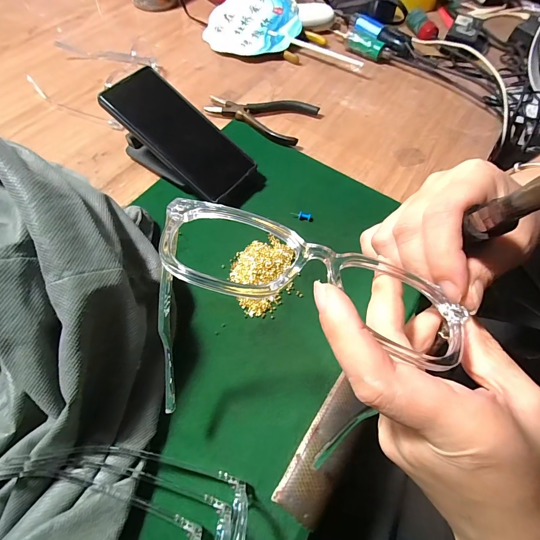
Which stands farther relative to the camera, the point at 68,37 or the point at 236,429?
the point at 68,37

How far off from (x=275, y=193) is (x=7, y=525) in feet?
1.14

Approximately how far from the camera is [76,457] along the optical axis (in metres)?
0.21

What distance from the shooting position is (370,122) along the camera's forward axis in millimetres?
433

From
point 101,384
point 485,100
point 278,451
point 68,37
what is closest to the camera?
point 101,384

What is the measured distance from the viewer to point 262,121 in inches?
16.96

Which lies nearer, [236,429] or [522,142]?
[236,429]

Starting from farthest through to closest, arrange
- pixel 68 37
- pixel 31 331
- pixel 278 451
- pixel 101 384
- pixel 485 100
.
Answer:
pixel 68 37 → pixel 485 100 → pixel 278 451 → pixel 101 384 → pixel 31 331

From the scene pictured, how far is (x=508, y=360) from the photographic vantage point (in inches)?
5.45

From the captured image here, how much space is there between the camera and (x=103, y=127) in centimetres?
40.4

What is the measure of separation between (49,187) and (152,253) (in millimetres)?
90

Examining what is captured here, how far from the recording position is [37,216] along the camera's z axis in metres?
0.19

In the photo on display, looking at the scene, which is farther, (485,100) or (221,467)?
(485,100)

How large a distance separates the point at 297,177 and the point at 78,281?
10.54 inches

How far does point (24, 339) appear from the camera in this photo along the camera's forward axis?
19.3 cm

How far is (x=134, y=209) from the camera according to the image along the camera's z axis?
316 mm

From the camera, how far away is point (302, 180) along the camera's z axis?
0.38 m

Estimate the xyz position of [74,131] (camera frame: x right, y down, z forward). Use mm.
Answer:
(-249, -177, 406)

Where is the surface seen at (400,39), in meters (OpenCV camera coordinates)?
(0.200, -0.353, 0.489)

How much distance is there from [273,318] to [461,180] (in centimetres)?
19.2

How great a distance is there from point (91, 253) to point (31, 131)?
0.32m

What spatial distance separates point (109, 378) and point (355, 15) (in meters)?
0.62

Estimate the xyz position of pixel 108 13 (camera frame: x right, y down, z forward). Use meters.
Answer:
(-0.281, -0.445, 0.554)
